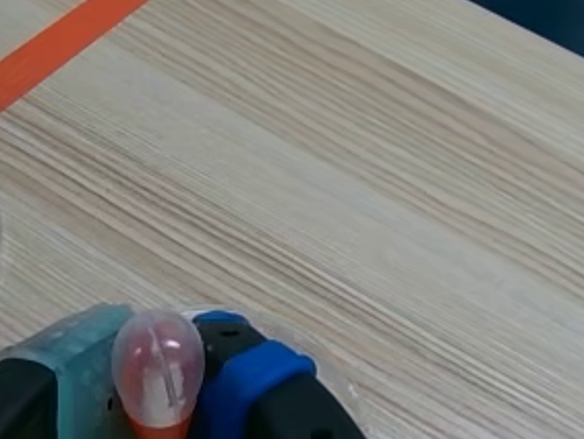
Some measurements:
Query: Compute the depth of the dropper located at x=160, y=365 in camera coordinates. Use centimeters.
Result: ~9.4 cm
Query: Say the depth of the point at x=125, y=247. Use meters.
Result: ~0.285 m
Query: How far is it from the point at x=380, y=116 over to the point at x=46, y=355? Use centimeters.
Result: ~28.1 cm
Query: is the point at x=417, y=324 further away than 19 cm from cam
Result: yep
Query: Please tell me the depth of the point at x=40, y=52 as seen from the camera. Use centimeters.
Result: ~33.9 cm
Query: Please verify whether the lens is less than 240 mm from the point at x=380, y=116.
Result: nope
